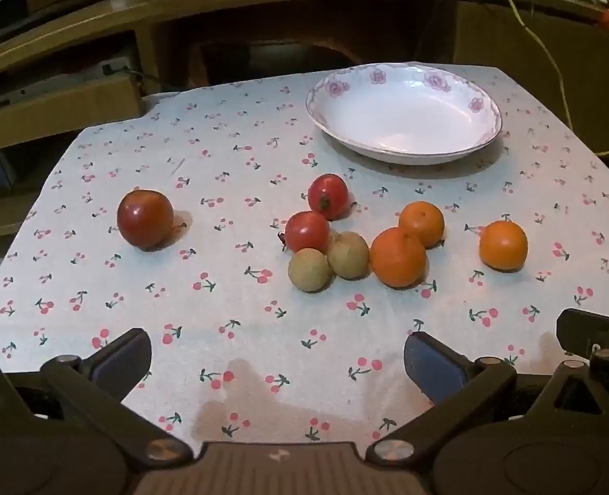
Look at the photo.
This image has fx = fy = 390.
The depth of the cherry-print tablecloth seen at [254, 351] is 18.6 centimetres.
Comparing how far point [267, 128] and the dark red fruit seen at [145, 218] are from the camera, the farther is point [267, 128].
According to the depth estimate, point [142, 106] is 37.3 centimetres from the camera.
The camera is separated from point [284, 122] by 33.6 centimetres.
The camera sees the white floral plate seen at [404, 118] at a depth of 31.8 centimetres.
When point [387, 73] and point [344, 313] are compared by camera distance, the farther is point [387, 73].
